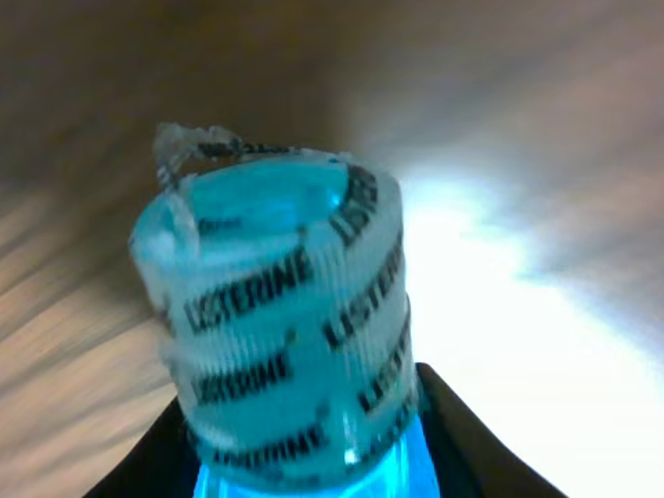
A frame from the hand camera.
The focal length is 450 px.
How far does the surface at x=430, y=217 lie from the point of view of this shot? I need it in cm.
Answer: 9.1
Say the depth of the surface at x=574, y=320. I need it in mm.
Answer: 108
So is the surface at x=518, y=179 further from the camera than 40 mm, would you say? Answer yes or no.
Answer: Yes.
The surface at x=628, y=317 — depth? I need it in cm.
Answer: 10.8
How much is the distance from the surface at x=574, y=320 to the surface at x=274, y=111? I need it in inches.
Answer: 3.3
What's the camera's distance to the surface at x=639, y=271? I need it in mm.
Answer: 102
